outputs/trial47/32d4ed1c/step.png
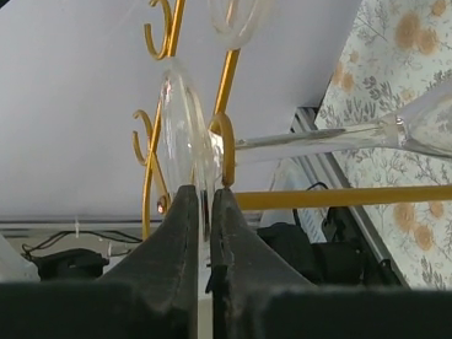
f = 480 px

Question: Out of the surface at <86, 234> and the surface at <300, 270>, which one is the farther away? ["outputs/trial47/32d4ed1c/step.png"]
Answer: The surface at <86, 234>

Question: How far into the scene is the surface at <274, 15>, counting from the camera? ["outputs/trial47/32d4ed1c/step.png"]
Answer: 72.2cm

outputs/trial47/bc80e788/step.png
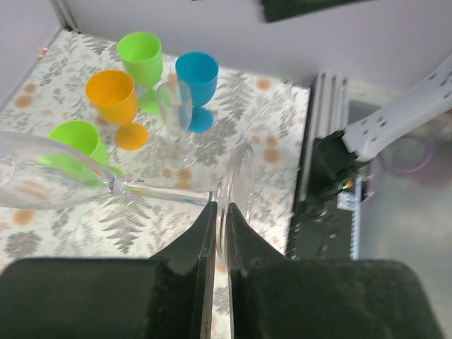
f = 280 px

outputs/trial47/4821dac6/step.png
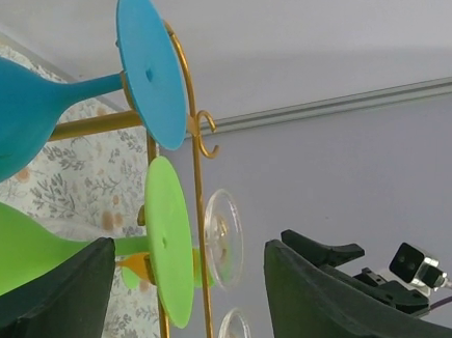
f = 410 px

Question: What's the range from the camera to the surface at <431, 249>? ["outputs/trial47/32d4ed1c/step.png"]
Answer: 53.9cm

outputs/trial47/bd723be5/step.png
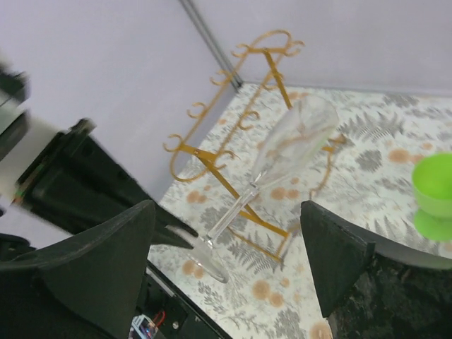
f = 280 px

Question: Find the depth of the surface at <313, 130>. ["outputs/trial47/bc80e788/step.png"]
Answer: 67.9cm

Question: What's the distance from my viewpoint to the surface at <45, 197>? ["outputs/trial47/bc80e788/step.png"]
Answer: 17.2cm

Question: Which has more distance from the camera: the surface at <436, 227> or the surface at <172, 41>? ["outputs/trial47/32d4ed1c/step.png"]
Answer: The surface at <436, 227>

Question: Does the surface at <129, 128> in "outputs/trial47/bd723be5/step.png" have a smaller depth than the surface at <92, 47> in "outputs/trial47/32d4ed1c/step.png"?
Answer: No

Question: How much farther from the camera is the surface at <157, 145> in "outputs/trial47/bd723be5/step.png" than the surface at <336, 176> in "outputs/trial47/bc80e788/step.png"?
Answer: 42.4cm

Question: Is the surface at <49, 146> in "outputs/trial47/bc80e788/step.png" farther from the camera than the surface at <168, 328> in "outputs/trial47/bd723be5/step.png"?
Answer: No

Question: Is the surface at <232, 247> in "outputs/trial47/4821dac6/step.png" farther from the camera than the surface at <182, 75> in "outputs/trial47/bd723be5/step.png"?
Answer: No

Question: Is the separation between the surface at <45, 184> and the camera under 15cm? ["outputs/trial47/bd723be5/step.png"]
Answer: No

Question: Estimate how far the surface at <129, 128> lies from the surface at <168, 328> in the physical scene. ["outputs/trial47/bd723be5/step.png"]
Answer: 57.0cm

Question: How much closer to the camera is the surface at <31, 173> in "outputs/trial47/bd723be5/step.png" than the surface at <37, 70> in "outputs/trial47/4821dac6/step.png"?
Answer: 42.5cm

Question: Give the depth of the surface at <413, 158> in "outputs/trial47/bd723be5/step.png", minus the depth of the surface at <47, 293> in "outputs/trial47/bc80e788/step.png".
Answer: 56.5cm

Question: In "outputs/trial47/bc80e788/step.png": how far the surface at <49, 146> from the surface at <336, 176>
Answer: 46.0cm

